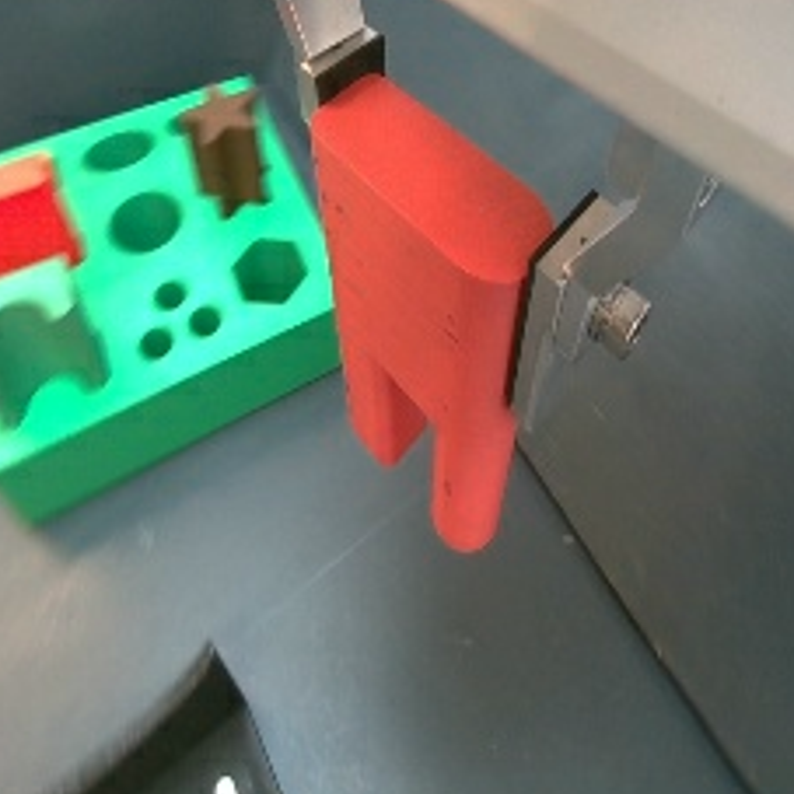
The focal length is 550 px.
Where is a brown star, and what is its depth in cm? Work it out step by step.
Pixel: (222, 131)
Opposite edges: (192, 153), (255, 149)
Span in the image = √((255 - 192)² + (153 - 149)²) = 63 px
Real span ≈ 4.4 cm
Distance = focal length × real span / span in the image = 550 × 4.4 / 63 = 38.4 cm
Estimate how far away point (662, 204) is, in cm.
9.3
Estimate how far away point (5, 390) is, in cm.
30.4
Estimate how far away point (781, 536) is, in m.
0.28
